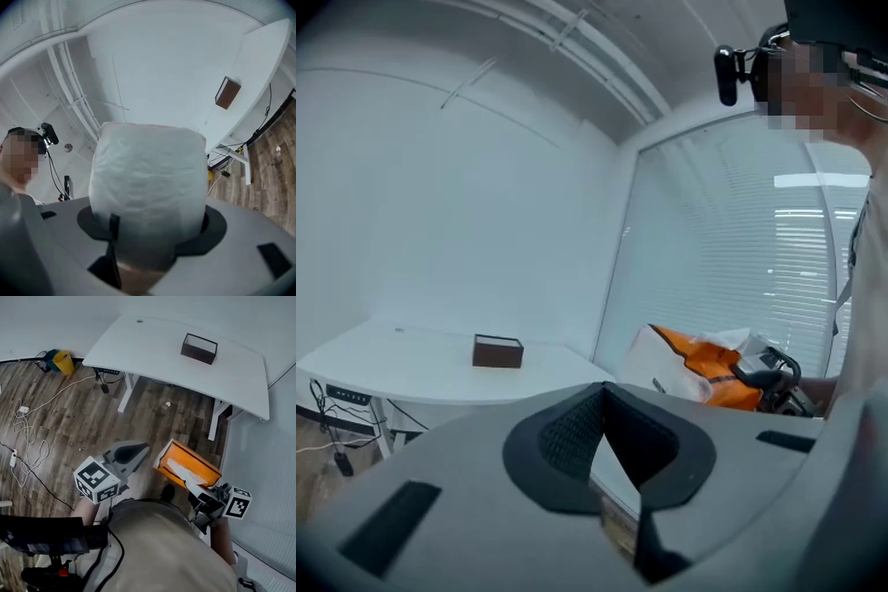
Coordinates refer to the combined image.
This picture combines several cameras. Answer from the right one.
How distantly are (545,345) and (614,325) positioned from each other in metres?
0.51

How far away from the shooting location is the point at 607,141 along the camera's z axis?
1.34 metres

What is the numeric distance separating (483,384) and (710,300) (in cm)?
98.3

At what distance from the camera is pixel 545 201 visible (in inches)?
43.33

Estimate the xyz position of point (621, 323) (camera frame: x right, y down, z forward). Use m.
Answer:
(0.178, 0.165, 1.038)

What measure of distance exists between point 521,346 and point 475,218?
776 millimetres

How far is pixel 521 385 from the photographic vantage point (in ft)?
1.99

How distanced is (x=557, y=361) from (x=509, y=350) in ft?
1.07

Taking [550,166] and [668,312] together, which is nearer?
[668,312]

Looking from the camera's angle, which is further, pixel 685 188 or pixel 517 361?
pixel 685 188

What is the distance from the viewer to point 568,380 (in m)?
0.75

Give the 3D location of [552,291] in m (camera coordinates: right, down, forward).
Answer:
(-0.281, -0.037, 1.210)

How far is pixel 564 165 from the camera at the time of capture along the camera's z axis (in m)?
1.14

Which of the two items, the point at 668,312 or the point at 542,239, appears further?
the point at 542,239

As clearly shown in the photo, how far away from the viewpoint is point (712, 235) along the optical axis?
726mm

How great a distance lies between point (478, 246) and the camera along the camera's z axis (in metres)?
0.90

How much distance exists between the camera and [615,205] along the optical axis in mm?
1263
